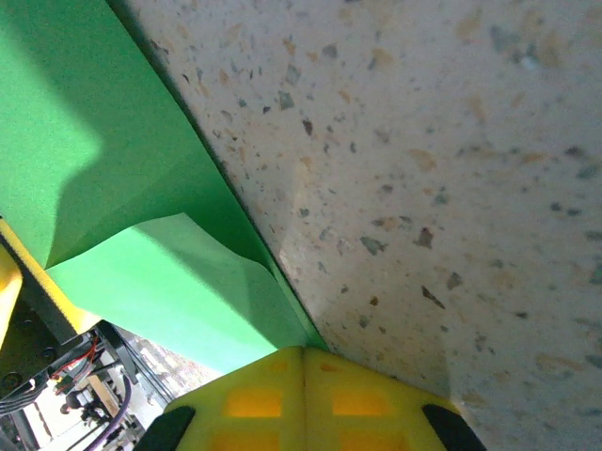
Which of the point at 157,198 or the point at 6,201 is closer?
the point at 157,198

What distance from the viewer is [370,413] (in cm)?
6.4

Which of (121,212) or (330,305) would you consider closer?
(330,305)

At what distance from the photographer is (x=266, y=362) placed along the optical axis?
8.1 cm

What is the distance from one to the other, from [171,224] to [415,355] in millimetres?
61

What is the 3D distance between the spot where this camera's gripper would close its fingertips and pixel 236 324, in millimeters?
21

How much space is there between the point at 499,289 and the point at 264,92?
1.80 inches

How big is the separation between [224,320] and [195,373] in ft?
0.405

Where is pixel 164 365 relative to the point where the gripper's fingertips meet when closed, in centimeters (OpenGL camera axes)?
(-10.0, -6.2, -16.7)

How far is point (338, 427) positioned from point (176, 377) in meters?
0.225

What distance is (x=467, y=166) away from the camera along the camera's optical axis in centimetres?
4.2

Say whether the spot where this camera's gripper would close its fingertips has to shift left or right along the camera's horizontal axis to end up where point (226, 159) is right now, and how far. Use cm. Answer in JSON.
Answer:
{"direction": "left", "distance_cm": 1.7}

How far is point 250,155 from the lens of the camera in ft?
0.234

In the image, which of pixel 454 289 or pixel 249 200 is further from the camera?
pixel 249 200

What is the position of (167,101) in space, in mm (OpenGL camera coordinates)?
(-29, 28, -79)

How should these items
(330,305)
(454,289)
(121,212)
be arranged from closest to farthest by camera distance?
(454,289)
(330,305)
(121,212)

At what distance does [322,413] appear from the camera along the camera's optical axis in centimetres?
6.1

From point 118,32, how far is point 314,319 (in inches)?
2.97

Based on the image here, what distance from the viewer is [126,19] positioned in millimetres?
80

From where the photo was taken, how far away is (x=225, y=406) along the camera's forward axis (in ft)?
0.213

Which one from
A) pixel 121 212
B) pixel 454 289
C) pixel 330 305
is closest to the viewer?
pixel 454 289

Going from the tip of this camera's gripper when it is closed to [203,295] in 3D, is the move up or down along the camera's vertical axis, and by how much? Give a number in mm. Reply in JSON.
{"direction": "up", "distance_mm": 18}

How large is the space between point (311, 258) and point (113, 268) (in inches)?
2.65

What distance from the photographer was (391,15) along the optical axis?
40 millimetres

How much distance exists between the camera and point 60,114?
9.0 centimetres

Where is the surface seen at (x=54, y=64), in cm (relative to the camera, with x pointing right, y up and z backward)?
(-5.7, 3.8, -8.4)

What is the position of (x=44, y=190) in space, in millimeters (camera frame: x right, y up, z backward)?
(-74, 11, -104)
